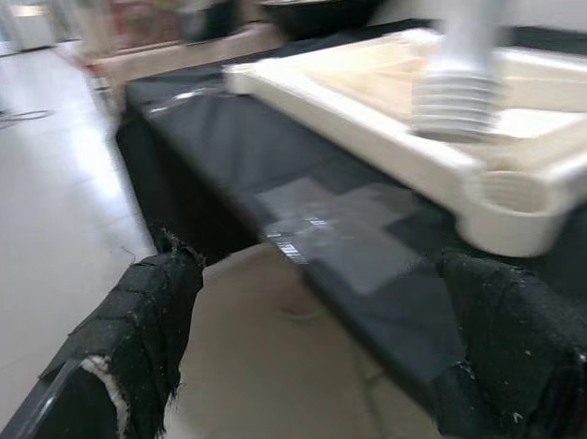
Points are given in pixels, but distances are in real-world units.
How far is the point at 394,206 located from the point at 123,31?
1.05 meters

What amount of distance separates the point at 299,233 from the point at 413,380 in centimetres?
14.3

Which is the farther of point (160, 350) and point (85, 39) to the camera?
point (85, 39)

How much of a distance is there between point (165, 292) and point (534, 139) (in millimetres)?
333

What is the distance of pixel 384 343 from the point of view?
0.22m

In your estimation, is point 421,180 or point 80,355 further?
point 421,180

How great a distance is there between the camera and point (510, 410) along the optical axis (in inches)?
2.84

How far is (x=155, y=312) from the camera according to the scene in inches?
2.96

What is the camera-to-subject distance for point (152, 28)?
1.08 metres

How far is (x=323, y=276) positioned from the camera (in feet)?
0.88

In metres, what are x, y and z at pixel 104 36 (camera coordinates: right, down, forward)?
(-0.527, -0.511, 1.057)

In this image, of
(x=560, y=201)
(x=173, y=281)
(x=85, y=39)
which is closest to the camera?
(x=173, y=281)

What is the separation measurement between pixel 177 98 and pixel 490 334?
2.130 ft

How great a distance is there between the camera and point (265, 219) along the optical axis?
33.4 centimetres

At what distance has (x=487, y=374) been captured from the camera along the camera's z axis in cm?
8.0

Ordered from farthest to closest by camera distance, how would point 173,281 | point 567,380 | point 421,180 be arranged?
1. point 421,180
2. point 173,281
3. point 567,380

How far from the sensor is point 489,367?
0.08m

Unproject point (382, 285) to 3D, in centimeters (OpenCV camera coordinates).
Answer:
(5.9, 4.4, 25.3)

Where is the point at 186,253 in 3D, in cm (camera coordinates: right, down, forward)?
(-2.6, 0.8, 9.4)

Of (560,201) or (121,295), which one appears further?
(560,201)

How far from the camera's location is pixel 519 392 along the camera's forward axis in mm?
70

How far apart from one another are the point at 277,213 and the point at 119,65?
95.0 cm

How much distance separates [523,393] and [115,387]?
0.07 meters
